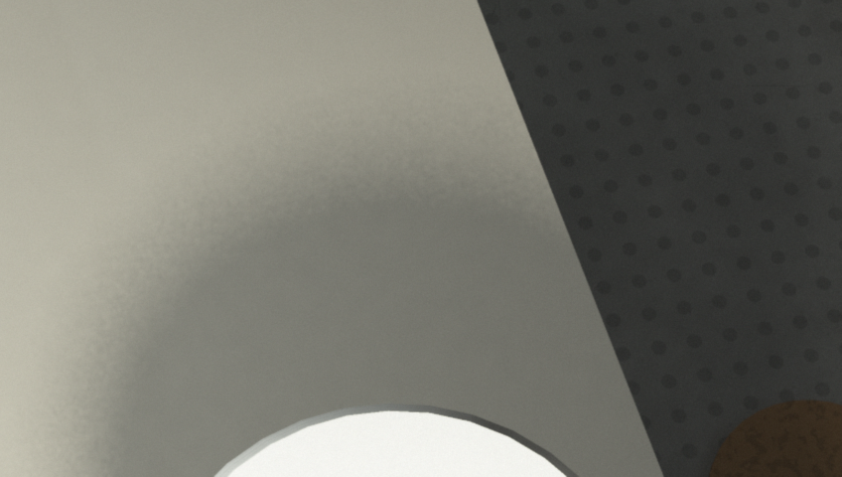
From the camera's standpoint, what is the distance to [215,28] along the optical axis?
413 millimetres

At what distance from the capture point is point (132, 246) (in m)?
0.387

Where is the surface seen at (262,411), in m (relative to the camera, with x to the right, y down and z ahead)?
(-0.031, 0.034, 0.373)

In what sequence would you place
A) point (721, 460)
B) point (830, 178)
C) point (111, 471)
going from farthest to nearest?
point (830, 178)
point (721, 460)
point (111, 471)

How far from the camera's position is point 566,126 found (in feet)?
2.946

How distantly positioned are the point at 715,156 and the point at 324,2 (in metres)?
0.504

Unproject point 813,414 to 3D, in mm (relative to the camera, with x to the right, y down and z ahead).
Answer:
(172, 77, 834)

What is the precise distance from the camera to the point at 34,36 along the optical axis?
409 mm

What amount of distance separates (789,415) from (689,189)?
0.119 meters

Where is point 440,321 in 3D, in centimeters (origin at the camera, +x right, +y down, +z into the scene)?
(0.4, 1.7, 38.4)

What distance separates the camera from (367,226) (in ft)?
1.290

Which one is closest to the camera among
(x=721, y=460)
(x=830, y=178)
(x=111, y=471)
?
(x=111, y=471)

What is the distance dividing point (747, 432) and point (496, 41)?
22.6cm

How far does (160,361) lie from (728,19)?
605 millimetres

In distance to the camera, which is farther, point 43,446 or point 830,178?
point 830,178

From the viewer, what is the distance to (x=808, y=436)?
0.829m

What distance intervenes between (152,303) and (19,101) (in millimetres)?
55

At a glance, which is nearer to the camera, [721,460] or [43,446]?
[43,446]

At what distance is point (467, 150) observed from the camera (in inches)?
15.86

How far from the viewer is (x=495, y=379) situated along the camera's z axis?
0.379 meters

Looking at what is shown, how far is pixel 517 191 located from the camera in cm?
39.9
